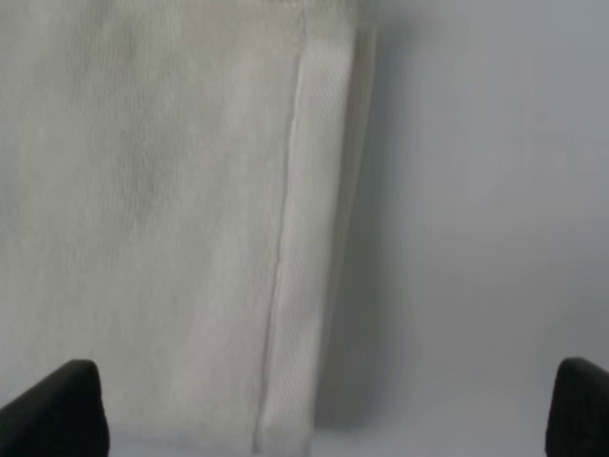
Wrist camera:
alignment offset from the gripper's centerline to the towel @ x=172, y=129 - 4.7 centimeters left, 2.7 centimeters up
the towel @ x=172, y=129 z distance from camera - 20.8 centimeters
